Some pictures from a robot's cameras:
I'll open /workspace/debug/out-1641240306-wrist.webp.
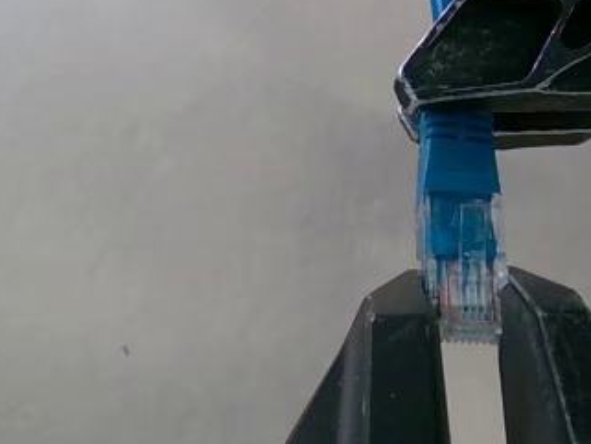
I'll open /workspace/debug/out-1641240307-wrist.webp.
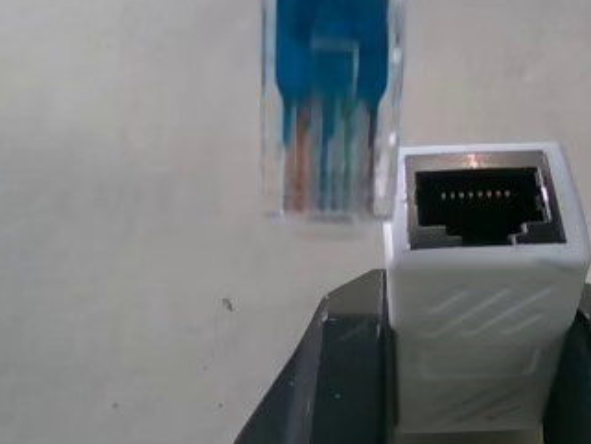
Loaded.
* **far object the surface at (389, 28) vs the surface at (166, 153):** surface at (166, 153)
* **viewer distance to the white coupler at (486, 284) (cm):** 7.3
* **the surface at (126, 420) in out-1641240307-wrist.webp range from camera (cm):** 10.3
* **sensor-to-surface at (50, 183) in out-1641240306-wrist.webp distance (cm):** 16.8
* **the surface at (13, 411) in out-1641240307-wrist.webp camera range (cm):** 10.5
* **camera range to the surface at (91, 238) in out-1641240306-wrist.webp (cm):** 16.1
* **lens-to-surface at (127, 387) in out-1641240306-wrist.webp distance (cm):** 14.1
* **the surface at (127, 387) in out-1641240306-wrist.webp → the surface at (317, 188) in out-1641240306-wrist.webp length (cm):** 6.0
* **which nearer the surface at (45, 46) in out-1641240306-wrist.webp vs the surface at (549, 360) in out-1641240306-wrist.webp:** surface at (549, 360) in out-1641240306-wrist.webp
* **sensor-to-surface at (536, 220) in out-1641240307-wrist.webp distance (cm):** 7.9
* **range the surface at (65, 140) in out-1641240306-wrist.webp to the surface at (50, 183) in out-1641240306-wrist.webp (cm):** 1.2
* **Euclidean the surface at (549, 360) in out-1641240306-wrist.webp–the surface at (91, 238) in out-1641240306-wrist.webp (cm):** 11.4
